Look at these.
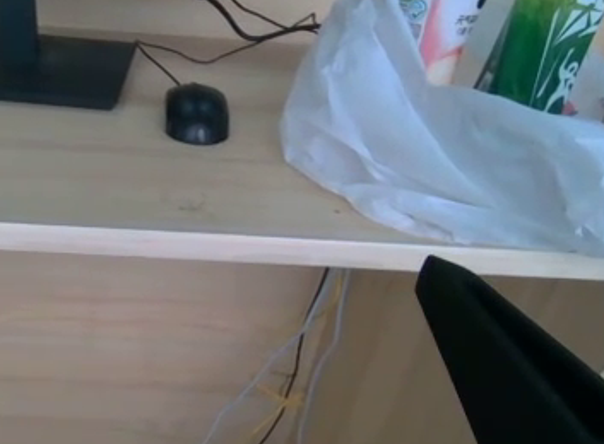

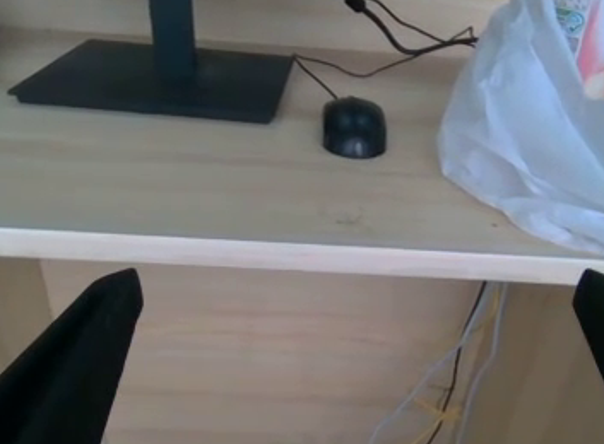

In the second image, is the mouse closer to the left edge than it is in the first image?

no

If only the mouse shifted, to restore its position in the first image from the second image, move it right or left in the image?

left

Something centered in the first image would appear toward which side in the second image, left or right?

right

